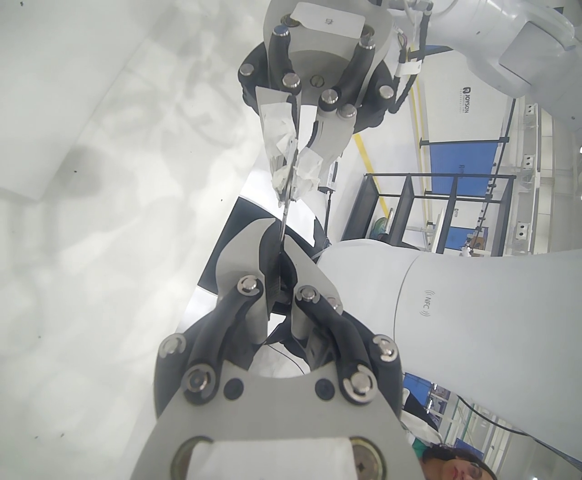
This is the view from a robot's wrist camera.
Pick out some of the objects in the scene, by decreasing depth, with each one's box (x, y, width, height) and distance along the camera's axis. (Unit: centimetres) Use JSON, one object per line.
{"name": "blue panel", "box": [430, 143, 68, 53], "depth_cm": 347.1}
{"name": "blue panel", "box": [445, 227, 30, 23], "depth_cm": 323.0}
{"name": "black metal shelf", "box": [342, 173, 174, 83], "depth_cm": 216.8}

